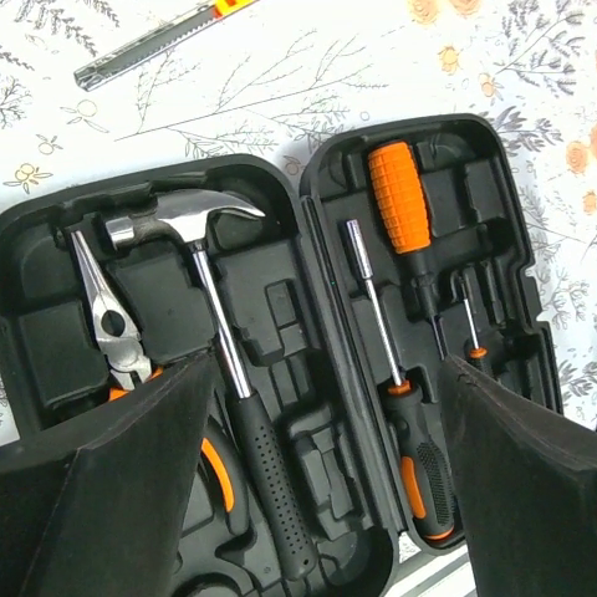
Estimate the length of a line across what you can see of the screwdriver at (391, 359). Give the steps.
Actual size ~ 19.8 cm
Edges: (352, 220), (443, 538)
Size in the image = sqrt((443 - 352)**2 + (538 - 220)**2) = 331 px
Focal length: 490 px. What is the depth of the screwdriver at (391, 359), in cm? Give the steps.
Distance from the camera = focal length * actual size / size in the image = 490 * 19.8 / 331 = 29.3 cm
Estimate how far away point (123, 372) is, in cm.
21.8
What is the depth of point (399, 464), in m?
0.28
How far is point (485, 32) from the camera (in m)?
0.35
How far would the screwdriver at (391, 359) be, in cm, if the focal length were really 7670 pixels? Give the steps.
Distance from the camera = focal length * actual size / size in the image = 7670 * 19.8 / 331 = 458.8 cm
